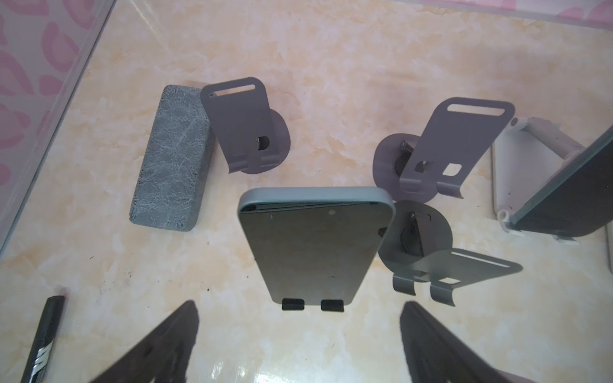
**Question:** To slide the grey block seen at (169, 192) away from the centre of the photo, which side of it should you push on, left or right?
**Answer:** right

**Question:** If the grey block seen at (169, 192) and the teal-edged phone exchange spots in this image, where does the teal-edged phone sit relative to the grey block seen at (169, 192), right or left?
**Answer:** left

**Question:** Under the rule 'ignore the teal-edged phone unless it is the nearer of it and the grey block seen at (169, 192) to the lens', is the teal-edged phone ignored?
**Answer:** no

